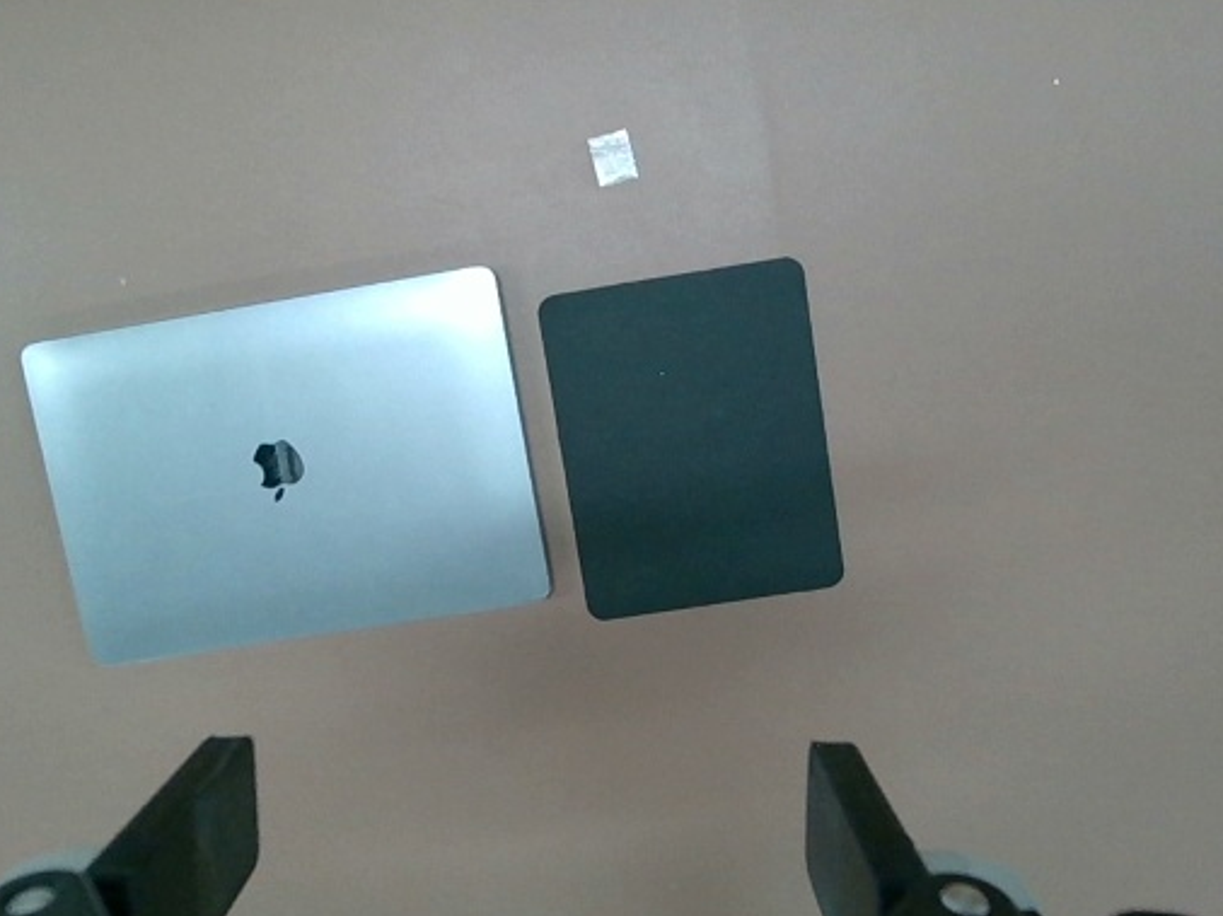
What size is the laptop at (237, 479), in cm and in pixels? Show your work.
Real span ~ 30.1 cm
Opposite edges: (57, 511), (519, 431)
Apparent span = sqrt((519 - 57)**2 + (511 - 431)**2) = 469 px
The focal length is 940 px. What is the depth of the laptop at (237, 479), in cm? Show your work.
Depth = focal length * real span / apparent span = 940 * 30.1 / 469 = 60.3 cm
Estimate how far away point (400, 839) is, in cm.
61.9
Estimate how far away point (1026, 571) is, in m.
0.583
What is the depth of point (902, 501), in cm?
58.1
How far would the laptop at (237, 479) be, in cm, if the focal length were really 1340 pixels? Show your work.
Depth = focal length * real span / apparent span = 1340 * 30.1 / 469 = 86.0 cm
